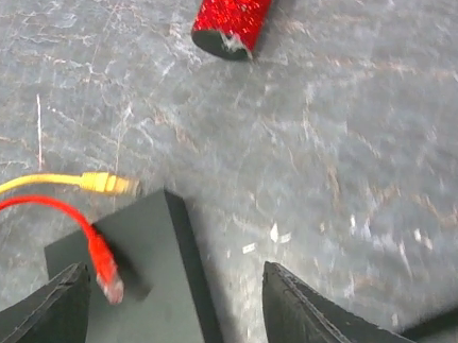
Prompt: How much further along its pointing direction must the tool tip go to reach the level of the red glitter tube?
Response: 18.1 centimetres

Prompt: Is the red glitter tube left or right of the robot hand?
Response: right

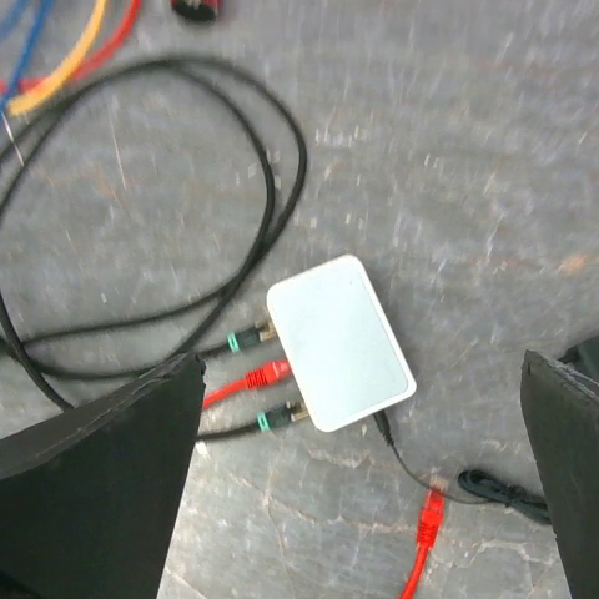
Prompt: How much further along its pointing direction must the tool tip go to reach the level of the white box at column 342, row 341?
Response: 12.3 centimetres

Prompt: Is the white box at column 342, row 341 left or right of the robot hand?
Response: left

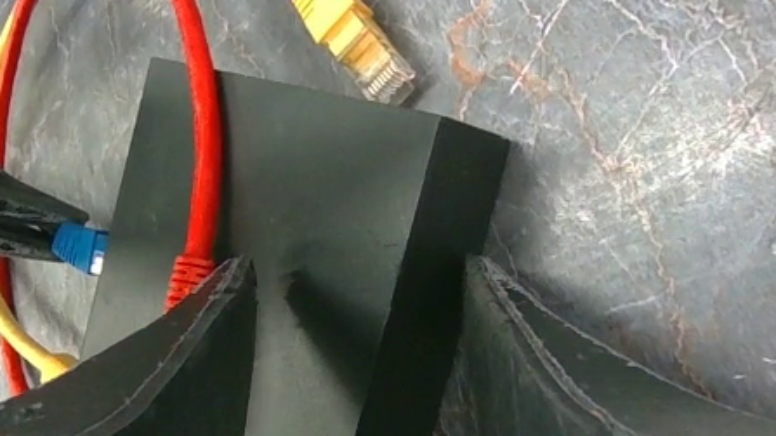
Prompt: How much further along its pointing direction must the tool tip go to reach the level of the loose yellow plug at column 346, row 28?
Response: 5.6 centimetres

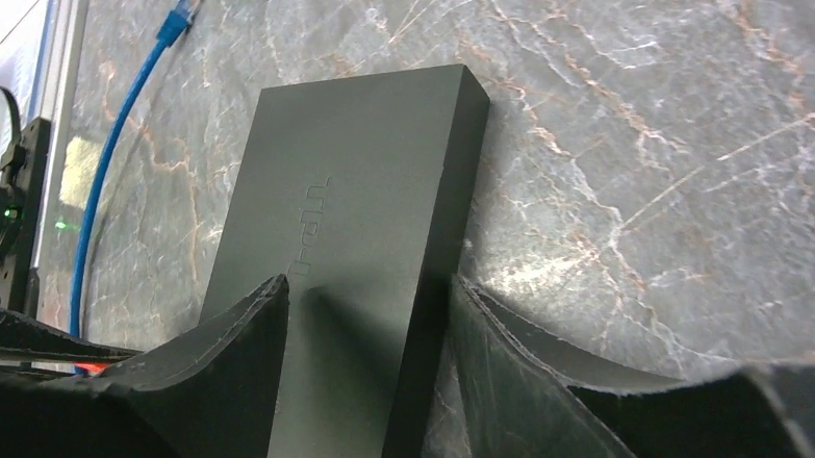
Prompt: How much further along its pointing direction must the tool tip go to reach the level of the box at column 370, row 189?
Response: 2.6 centimetres

